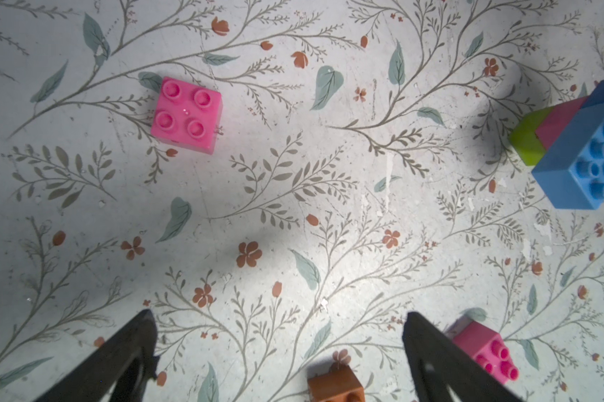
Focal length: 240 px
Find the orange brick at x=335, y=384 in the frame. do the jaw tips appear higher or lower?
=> higher
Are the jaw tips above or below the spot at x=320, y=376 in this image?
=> above
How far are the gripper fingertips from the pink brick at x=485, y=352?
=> 16.8 cm
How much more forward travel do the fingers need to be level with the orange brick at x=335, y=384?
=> 2.2 cm
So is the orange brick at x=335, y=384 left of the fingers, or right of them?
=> right
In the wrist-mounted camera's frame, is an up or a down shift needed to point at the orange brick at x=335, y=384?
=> down
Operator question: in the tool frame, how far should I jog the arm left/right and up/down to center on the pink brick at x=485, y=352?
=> 14.0 cm to the right, 8.4 cm down
